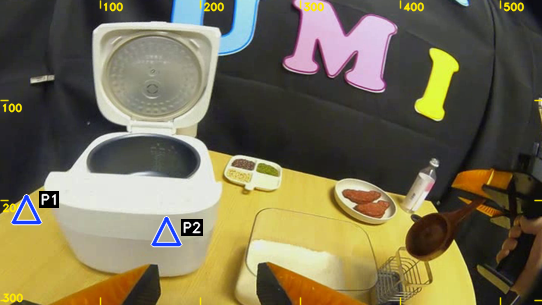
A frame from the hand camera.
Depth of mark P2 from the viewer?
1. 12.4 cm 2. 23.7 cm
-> 2.
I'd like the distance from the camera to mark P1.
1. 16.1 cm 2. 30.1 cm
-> 2.
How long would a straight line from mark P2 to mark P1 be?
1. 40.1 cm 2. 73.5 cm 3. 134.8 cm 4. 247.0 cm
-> 1.
